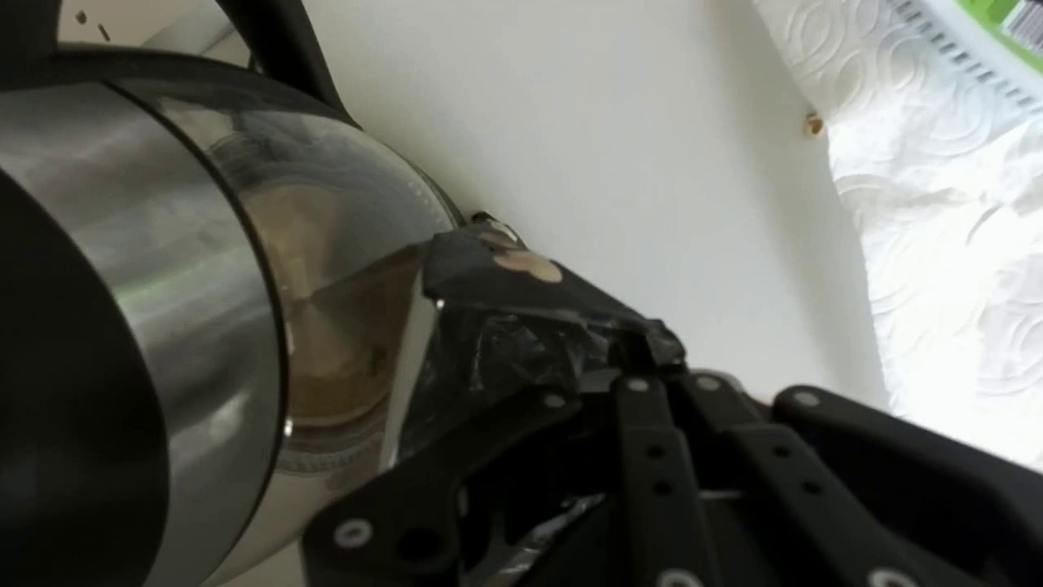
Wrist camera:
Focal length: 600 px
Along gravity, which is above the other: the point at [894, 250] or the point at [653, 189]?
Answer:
point at [894, 250]
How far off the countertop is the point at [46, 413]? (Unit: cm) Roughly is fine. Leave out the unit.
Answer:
21
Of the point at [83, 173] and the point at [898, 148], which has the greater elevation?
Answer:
point at [83, 173]
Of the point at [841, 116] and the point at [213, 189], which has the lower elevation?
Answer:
point at [841, 116]
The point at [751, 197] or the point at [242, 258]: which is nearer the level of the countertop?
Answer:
point at [751, 197]
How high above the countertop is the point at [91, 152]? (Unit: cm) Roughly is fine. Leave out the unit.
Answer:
19
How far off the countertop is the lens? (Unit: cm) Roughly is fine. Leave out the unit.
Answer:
29
